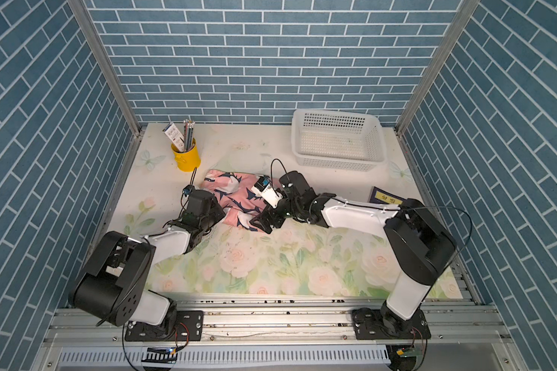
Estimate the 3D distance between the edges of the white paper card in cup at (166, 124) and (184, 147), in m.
0.108
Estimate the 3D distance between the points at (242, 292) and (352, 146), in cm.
71.3
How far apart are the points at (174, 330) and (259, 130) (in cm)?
79.9
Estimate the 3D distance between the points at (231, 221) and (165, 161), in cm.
39.8
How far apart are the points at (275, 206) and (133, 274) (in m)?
0.441
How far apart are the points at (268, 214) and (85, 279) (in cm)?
46.2
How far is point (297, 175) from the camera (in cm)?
73.2
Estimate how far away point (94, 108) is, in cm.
95.7
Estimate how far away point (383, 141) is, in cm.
105.4
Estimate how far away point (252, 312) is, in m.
0.783
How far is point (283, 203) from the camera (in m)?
0.795
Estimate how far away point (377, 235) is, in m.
0.548
